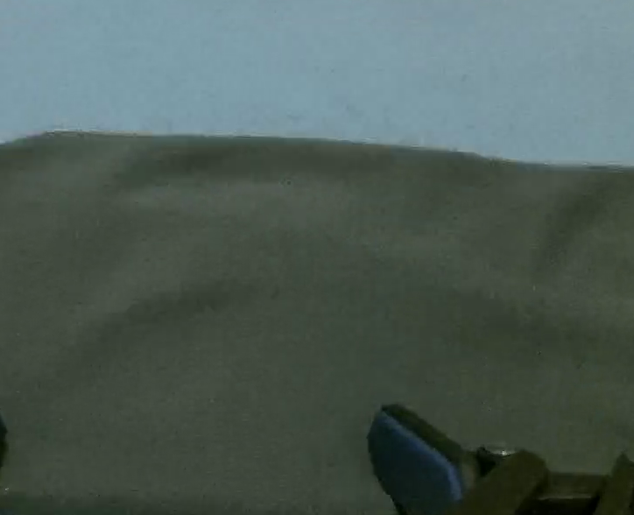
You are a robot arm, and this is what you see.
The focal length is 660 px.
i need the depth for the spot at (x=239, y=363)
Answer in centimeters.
Approximately 15.1 centimeters.
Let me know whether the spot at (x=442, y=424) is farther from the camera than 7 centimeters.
Yes.
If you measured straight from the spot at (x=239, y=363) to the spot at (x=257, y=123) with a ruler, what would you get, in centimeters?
Approximately 10.7 centimeters.
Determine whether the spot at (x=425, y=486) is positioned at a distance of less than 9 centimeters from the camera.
No.
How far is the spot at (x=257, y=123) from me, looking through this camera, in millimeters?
Approximately 230 millimeters.
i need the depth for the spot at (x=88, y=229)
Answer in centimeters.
Approximately 16.5 centimeters.
